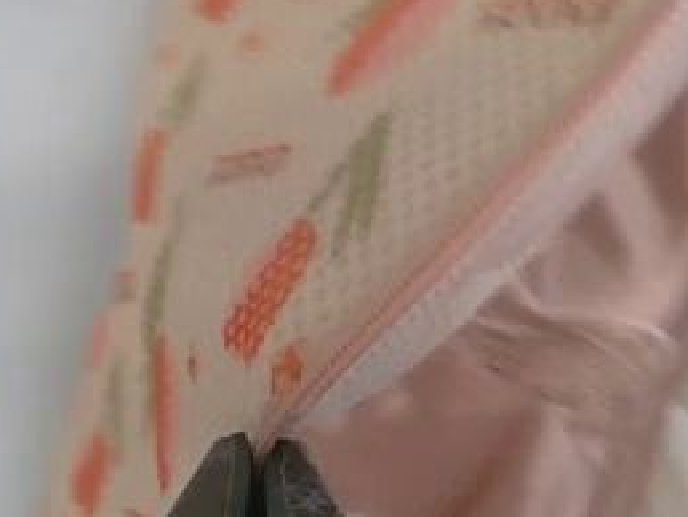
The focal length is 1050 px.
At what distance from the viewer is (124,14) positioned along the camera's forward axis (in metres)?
0.31

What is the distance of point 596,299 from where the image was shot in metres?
0.24

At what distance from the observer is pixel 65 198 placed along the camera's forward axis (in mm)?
304

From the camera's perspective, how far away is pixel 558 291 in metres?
0.23
